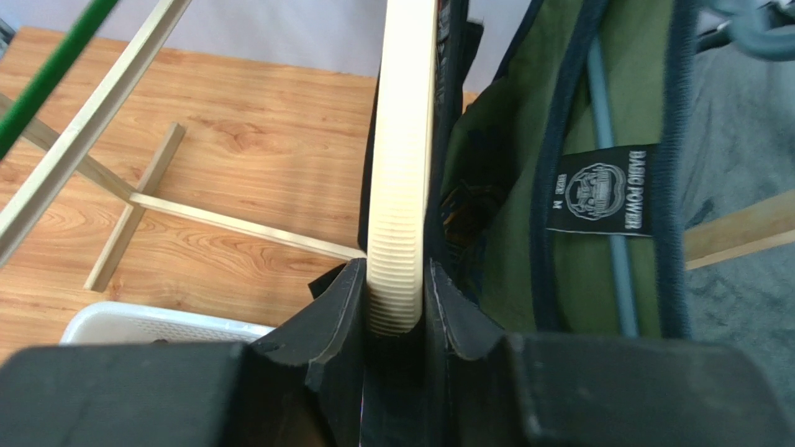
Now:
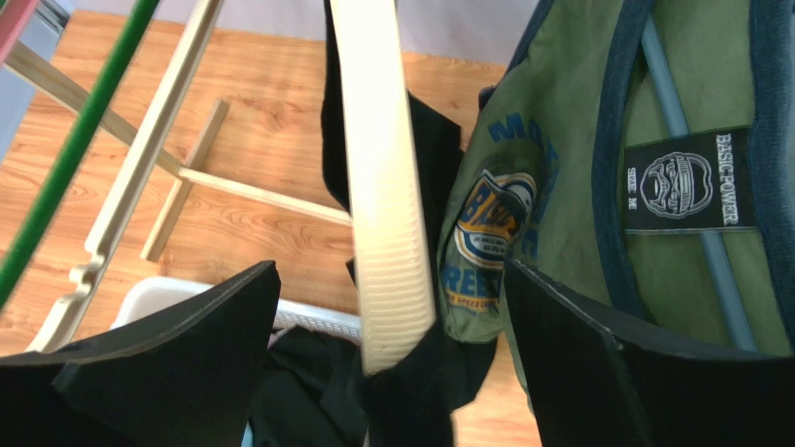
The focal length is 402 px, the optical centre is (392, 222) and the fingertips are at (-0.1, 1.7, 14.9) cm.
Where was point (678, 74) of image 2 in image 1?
[613, 95]
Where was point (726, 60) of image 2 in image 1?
[647, 85]
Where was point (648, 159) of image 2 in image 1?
[576, 167]
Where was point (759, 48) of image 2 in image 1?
[670, 75]
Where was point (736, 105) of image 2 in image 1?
[650, 124]
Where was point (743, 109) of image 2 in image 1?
[654, 129]
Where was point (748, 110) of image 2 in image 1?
[658, 130]
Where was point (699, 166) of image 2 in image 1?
[614, 177]
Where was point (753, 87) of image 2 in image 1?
[663, 110]
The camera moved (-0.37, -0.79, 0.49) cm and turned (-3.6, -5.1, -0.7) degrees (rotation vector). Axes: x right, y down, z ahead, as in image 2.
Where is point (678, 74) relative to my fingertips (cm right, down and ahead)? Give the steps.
Match in image 1: (613, 95)
Lens distortion: small, but there's too little parallax to triangulate reliably
Depth by eye ≈ 16.9 cm
Right of the camera ≈ 12.2 cm
Down from the camera ≈ -6.3 cm
Offset = (right, down, depth) - fingertips = (12.2, -6.3, 16.9) - (-0.1, 1.7, 14.9) = (12.3, -8.0, 2.0) cm
Between the fingers? no
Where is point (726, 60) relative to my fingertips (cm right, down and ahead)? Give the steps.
Match in image 1: (647, 85)
Lens distortion: small, but there's too little parallax to triangulate reliably
Depth by eye ≈ 15.1 cm
Right of the camera ≈ 12.7 cm
Down from the camera ≈ -6.2 cm
Offset = (right, down, depth) - fingertips = (12.7, -6.2, 15.1) - (-0.1, 1.7, 14.9) = (12.8, -7.9, 0.2) cm
Between the fingers? no
